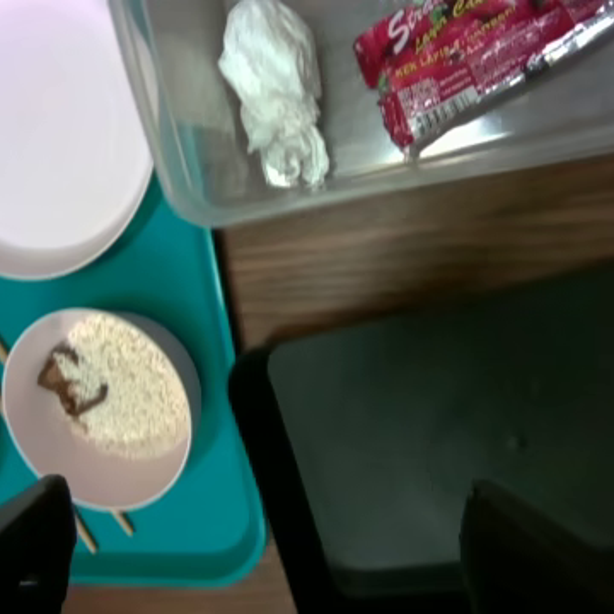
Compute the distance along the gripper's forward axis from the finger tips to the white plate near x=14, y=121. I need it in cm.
27.7 cm forward.
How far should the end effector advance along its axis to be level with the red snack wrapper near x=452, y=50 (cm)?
Around 20.4 cm to go.
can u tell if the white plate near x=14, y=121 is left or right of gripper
Left, no doubt.
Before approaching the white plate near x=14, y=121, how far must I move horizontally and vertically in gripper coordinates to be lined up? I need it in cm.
Shift 15.4 cm left and 3.3 cm up.
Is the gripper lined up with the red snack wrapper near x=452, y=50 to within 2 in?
no
